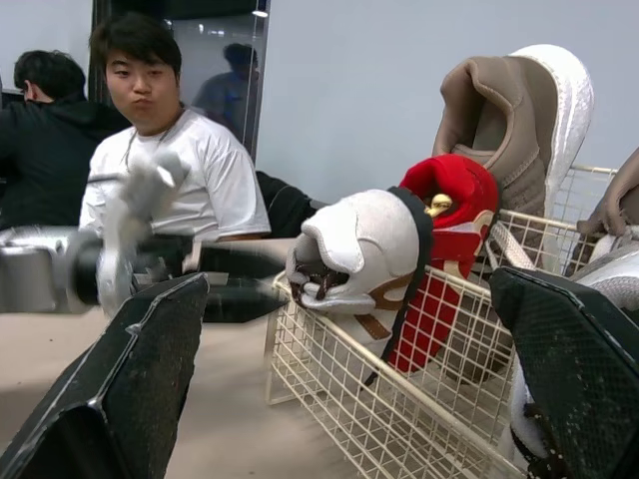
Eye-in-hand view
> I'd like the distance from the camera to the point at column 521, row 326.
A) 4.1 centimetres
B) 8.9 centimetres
B) 8.9 centimetres
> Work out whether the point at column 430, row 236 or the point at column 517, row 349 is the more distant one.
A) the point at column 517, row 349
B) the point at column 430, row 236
B) the point at column 430, row 236
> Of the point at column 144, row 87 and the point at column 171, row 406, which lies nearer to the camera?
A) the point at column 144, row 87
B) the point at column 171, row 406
B) the point at column 171, row 406
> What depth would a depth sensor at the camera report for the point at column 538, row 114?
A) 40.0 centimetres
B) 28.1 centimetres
B) 28.1 centimetres
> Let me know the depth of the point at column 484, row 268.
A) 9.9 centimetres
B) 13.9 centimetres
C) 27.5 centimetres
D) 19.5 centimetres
C) 27.5 centimetres
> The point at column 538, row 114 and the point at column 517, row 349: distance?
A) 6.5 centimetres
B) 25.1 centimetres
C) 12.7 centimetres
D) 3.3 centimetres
B) 25.1 centimetres
